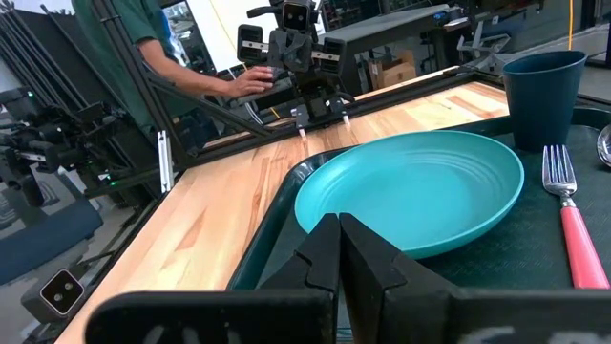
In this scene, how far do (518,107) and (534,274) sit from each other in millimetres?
236

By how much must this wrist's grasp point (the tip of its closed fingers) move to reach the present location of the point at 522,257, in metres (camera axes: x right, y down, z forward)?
(0.179, 0.056, 0.160)

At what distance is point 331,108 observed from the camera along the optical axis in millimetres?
743

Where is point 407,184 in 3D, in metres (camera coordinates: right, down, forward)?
(0.136, 0.016, 0.420)

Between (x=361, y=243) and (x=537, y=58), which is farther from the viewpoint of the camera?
(x=537, y=58)

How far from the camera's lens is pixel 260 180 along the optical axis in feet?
1.974

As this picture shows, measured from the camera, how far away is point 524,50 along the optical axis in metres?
3.437

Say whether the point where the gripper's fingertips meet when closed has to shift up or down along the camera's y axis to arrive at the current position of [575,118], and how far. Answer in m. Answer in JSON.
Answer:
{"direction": "up", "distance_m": 0.093}

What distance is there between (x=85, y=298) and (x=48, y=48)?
3178 mm

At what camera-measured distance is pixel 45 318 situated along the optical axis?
14.39 inches

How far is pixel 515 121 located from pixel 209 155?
64.9cm

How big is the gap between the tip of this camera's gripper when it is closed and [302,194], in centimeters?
31.5

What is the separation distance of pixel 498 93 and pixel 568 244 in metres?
0.453

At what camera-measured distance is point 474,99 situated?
63.0 cm

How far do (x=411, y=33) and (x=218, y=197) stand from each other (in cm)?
92.8

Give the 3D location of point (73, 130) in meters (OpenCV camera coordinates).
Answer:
(-0.558, -0.102, 0.736)

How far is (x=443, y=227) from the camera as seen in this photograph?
1.053ft

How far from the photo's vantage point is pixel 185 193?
2.162 ft

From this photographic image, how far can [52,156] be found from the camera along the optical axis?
687mm

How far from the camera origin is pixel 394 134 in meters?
0.600

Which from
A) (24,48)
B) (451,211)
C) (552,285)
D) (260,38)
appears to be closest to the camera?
(552,285)

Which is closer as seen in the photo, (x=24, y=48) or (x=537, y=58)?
(x=537, y=58)

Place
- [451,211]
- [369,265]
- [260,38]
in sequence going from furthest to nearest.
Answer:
[260,38]
[451,211]
[369,265]

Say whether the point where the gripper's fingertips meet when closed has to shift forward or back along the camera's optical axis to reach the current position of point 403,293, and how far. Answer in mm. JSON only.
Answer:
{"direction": "back", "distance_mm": 53}

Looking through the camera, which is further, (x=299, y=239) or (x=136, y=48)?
(x=136, y=48)

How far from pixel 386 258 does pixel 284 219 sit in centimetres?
39.0
